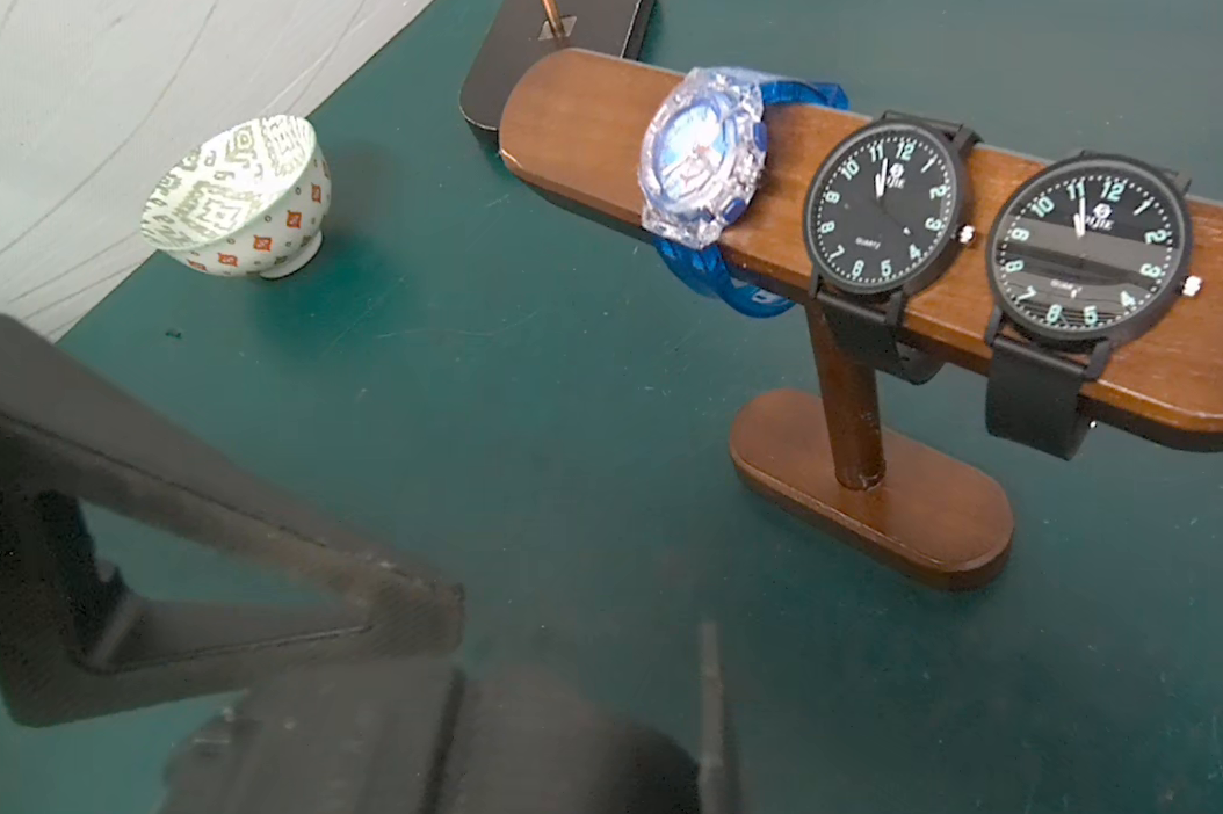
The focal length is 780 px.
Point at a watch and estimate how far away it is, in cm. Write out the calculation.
Pixel: (885, 202)
Edges: (805, 220), (951, 257)
Apparent span = √((951 − 805)² + (257 − 220)²) = 151 px
Physical span ≈ 3.8 cm
Depth = focal length × physical span ÷ apparent span = 780 × 3.8 ÷ 151 = 19.6 cm
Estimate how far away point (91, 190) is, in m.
0.571
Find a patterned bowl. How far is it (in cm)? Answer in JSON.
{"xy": [259, 235], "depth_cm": 46.7}
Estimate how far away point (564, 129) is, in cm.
25.3
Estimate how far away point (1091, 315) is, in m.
0.163
